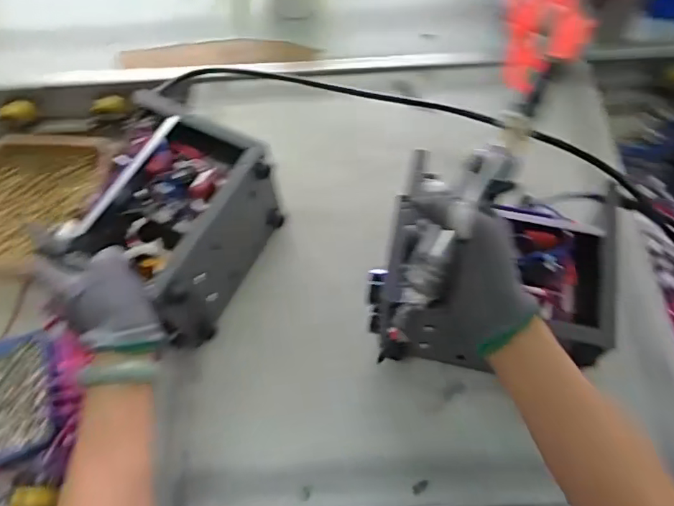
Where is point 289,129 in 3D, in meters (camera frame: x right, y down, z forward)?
(-0.072, -0.188, 0.805)

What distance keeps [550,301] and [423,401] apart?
18.8 centimetres

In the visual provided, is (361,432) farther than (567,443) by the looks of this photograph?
Yes

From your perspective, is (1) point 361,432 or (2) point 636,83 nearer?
(1) point 361,432

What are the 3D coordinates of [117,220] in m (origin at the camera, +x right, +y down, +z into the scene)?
(-0.238, -0.036, 0.578)

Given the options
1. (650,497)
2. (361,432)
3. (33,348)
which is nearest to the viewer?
(650,497)

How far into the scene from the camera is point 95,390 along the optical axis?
1.446ft

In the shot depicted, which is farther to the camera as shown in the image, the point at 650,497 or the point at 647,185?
the point at 647,185

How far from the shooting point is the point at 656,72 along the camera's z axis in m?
0.805

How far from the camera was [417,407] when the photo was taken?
599mm

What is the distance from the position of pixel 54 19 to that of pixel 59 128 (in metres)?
0.595

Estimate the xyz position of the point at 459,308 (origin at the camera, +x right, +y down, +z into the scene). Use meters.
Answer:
(0.105, 0.047, 0.452)

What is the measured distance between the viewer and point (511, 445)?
0.546 m

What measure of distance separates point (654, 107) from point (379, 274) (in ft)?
2.021

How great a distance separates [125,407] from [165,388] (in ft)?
0.486

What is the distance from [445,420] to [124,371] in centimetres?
33.6

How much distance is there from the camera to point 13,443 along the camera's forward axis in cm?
62.8

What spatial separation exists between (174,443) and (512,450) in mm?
360

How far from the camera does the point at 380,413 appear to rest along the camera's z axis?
612mm

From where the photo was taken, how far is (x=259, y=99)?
0.799 metres

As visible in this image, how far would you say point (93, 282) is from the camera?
47.2cm

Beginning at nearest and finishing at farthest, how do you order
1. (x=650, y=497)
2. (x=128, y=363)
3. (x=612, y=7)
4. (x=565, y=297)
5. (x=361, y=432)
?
(x=650, y=497) < (x=128, y=363) < (x=565, y=297) < (x=361, y=432) < (x=612, y=7)

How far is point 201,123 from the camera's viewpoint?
0.597m
